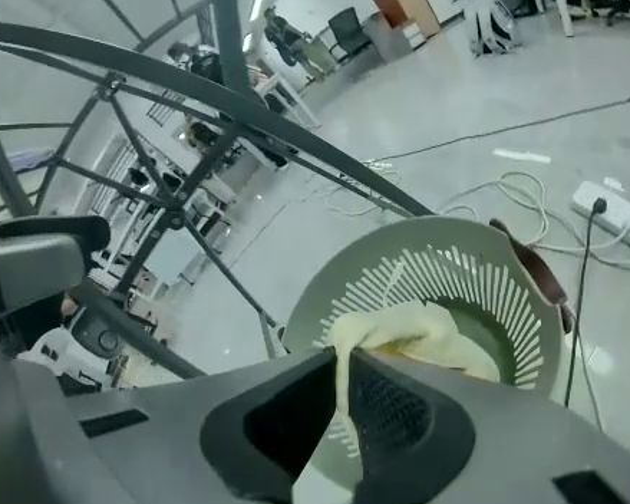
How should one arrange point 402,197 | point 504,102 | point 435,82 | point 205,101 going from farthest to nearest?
point 435,82 → point 504,102 → point 402,197 → point 205,101

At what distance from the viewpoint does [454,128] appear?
761mm

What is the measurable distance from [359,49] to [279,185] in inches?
98.41

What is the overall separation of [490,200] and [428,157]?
0.383 meters

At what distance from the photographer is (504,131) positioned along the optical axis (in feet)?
1.834

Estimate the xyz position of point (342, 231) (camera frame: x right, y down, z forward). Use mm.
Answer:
(114, -85, 903)

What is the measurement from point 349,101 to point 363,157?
1.698m

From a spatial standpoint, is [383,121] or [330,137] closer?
[383,121]

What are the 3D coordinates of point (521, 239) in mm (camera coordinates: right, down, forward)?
(494, -28, 382)

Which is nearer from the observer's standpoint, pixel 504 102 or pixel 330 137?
pixel 504 102

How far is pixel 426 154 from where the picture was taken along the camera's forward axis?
79.6cm

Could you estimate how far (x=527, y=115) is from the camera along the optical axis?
19.88 inches

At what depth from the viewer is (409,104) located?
3.889ft

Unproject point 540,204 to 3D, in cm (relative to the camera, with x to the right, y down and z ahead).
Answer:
(57.4, -12.0, 37.3)

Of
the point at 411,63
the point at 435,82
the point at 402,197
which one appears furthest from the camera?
the point at 411,63

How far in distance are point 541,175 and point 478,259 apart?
0.498 metres

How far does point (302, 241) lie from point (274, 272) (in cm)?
21.0

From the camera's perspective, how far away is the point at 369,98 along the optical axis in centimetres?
182.0

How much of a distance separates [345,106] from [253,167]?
1.911 meters

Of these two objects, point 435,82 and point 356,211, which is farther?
point 435,82

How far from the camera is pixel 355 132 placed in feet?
4.872

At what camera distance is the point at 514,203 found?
434 mm

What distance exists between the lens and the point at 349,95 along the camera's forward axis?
2.472 meters
